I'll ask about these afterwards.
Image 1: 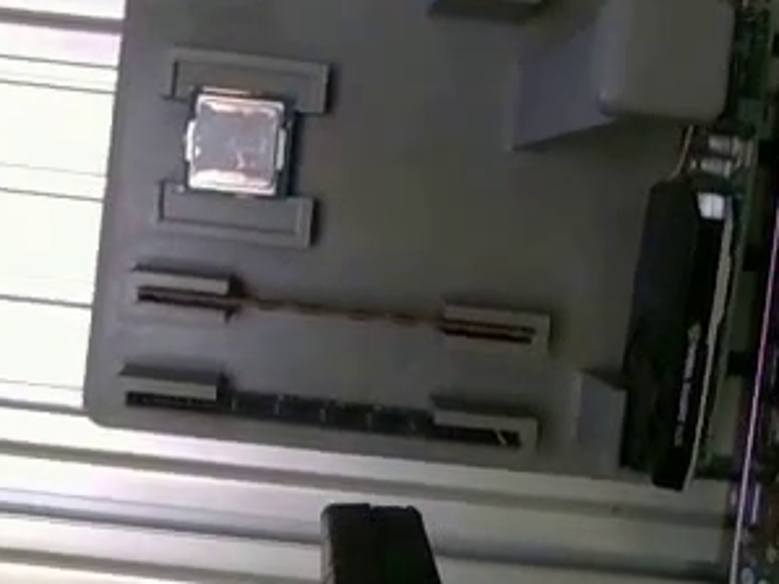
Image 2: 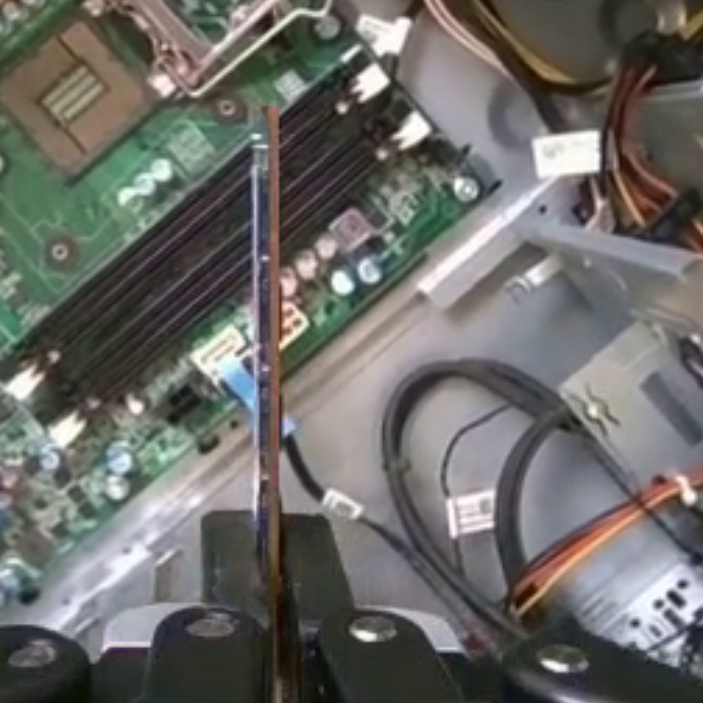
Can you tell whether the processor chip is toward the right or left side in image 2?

left

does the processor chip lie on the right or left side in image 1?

left

